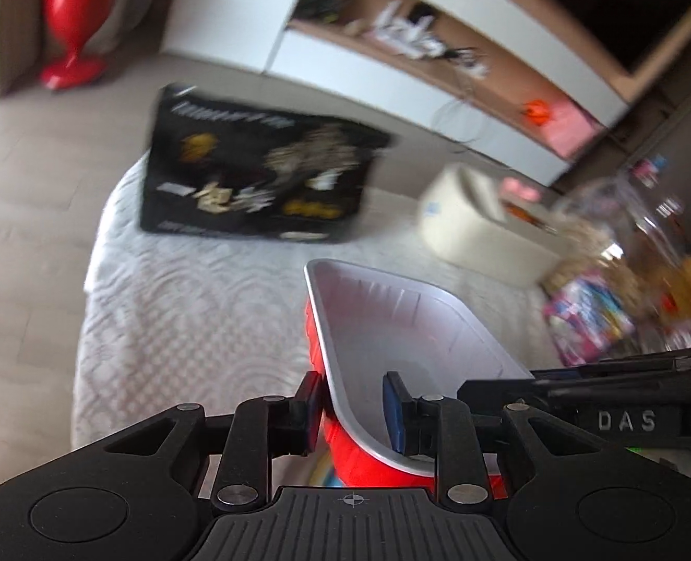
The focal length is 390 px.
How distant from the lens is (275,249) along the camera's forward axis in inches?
17.23

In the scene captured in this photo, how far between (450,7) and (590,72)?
815 millimetres

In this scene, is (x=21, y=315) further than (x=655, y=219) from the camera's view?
Yes

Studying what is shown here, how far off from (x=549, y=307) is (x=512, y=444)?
59.7cm

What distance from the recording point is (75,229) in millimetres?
743

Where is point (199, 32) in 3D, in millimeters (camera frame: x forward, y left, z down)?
(1232, 579, -979)

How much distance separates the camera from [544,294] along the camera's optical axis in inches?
24.67

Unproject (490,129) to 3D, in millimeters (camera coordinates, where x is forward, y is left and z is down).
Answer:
(1763, -723, -763)

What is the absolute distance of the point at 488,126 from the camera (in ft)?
5.714

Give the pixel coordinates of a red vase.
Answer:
(70,11)

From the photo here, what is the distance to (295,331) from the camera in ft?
1.281

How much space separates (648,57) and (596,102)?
1.632 feet

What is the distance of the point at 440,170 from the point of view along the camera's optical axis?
1.612 meters

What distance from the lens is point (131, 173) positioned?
0.403 m

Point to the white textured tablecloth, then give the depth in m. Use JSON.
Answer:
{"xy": [183, 309], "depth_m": 0.348}

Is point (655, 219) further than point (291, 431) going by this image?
Yes

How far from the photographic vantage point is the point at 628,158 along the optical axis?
197.2 centimetres

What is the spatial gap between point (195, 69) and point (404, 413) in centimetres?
156.7

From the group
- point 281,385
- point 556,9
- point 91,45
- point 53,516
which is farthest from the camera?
point 556,9
